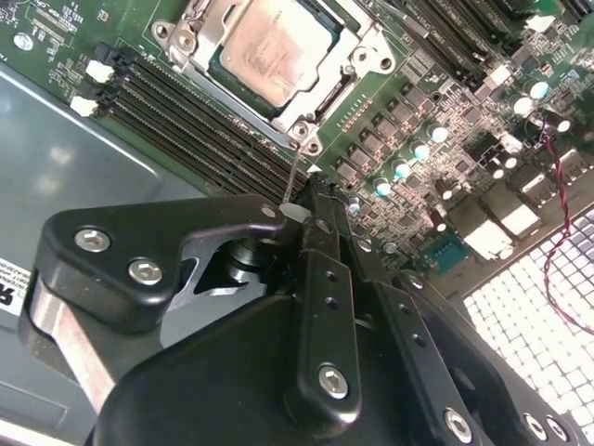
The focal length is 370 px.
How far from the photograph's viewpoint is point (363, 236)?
23.3 cm

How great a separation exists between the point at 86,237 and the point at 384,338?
0.067 m

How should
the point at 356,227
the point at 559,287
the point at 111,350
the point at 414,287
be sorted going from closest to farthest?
the point at 111,350 → the point at 414,287 → the point at 559,287 → the point at 356,227

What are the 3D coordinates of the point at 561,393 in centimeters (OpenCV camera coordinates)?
(10.7, 6.9, 14.6)

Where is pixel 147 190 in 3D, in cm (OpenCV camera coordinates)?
(-8.3, -1.7, 20.5)

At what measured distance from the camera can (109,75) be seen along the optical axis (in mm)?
172

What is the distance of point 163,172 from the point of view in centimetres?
21.0

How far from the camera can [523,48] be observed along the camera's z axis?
15.8 cm

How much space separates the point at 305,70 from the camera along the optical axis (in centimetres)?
17.6

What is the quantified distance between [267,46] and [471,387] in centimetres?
15.6

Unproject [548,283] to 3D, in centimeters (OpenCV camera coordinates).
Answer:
(12.0, 3.0, 17.3)

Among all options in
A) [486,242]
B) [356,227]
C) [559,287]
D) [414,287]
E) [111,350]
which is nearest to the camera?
[111,350]

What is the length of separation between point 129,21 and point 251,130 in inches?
2.99

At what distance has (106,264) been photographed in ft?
0.219

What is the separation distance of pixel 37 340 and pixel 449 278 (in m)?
0.212

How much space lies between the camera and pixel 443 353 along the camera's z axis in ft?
0.320

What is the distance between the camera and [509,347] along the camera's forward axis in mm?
174

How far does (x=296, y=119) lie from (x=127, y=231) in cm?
13.2

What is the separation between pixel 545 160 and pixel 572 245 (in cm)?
4.9

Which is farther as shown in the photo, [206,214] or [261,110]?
[261,110]

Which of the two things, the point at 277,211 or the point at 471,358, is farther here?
the point at 277,211

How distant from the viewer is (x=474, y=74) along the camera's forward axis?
6.77 inches

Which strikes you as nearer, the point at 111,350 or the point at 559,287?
the point at 111,350
